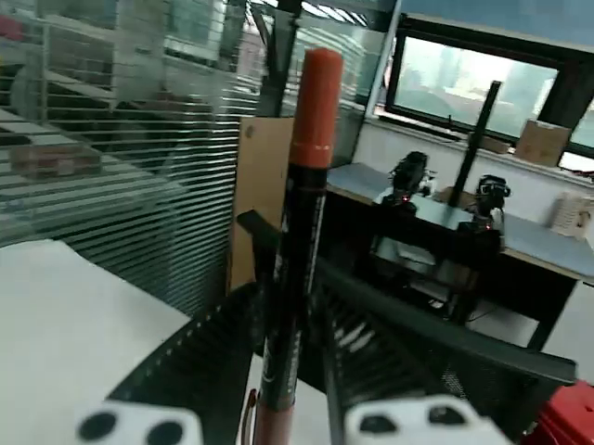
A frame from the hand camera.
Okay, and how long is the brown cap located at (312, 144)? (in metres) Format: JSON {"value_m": 0.03}
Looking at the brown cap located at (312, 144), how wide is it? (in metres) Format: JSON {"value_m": 0.01}
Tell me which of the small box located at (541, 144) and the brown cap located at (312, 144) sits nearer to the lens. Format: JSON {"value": "brown cap"}
